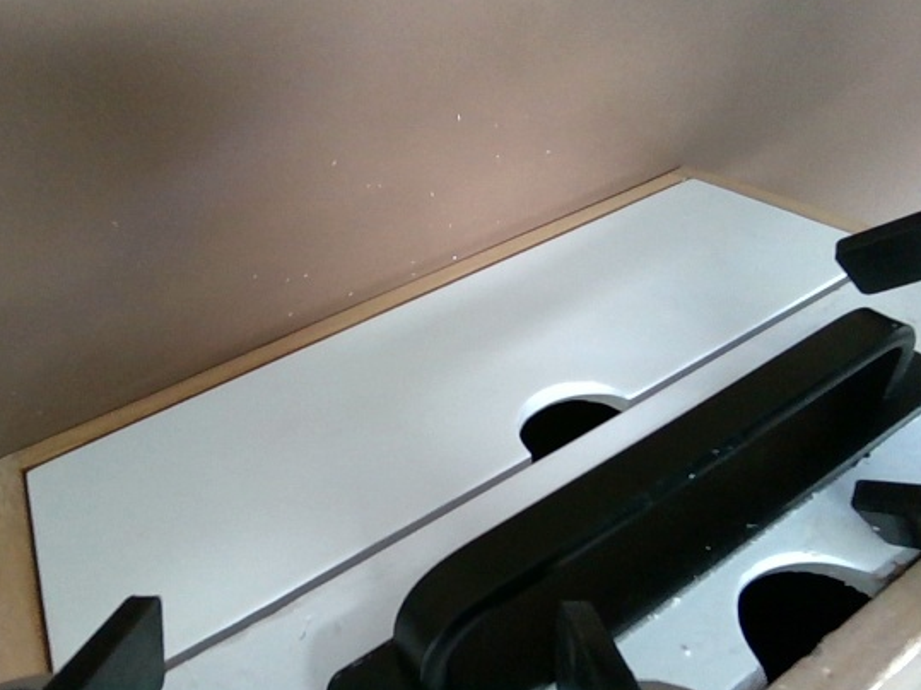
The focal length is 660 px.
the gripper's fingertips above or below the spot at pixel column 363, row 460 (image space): below
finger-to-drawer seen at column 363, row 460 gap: 0.065 m
